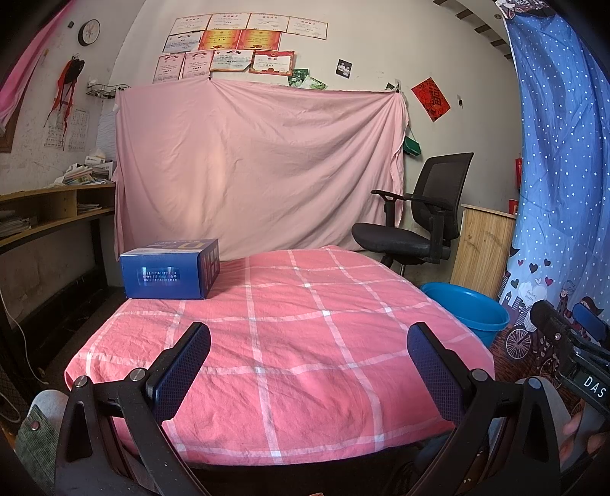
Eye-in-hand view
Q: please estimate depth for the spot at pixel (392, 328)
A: It's about 0.311 m away.
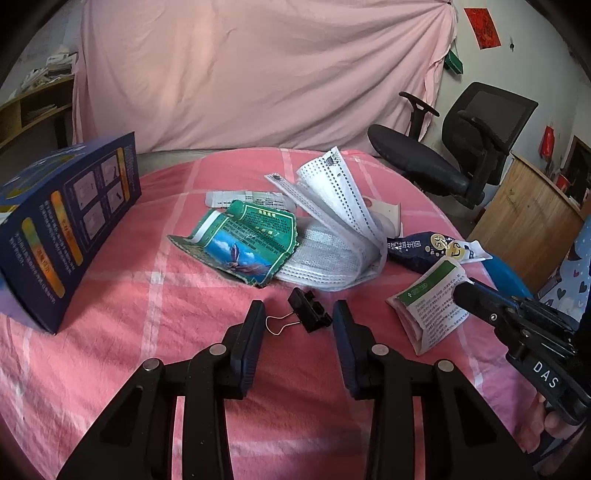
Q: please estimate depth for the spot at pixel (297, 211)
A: It's about 0.204 m away.
